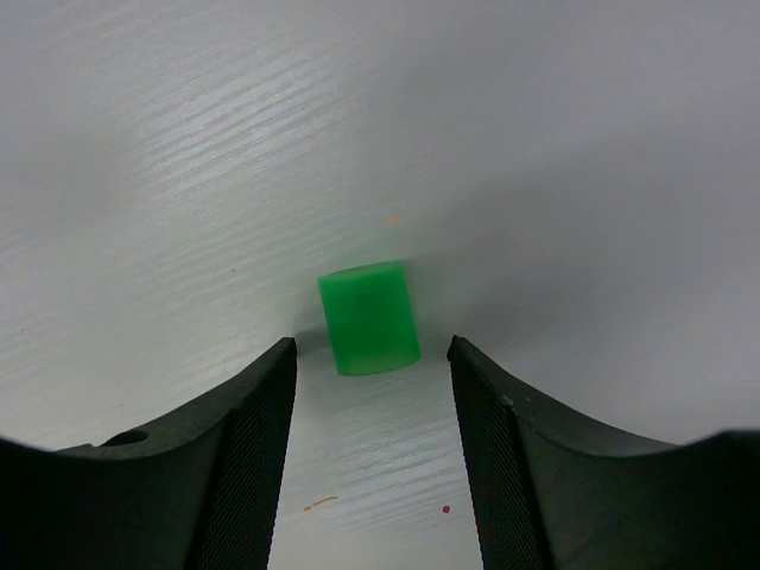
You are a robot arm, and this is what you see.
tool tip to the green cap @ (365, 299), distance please 2.2 centimeters
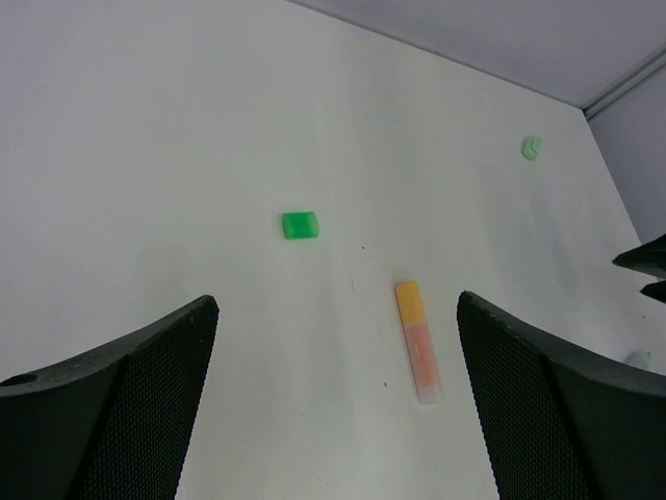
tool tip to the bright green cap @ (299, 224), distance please 24.4 centimeters
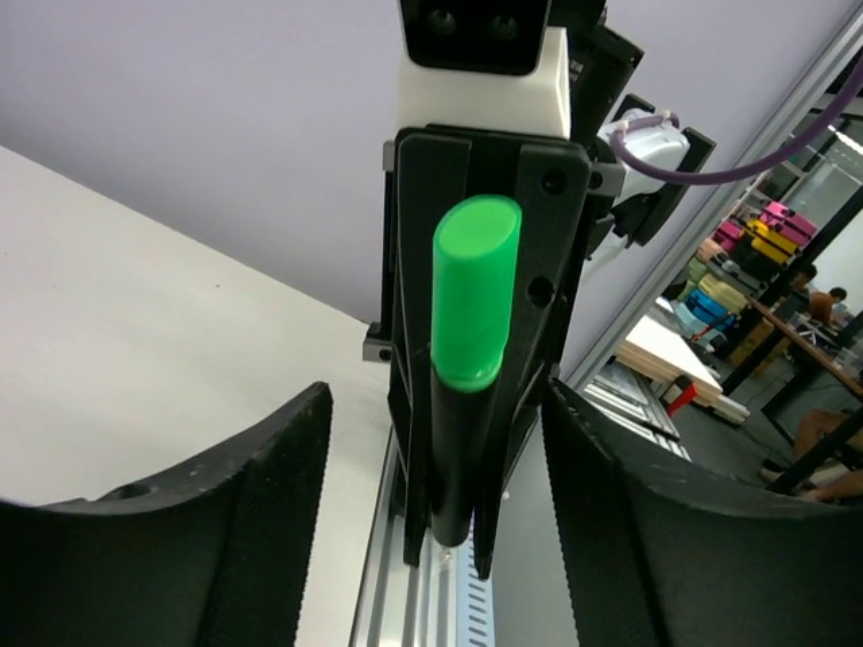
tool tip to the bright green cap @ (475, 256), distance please 6.1 centimeters
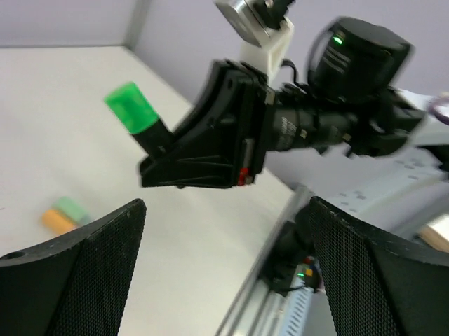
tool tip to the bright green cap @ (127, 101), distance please 11.0 centimeters
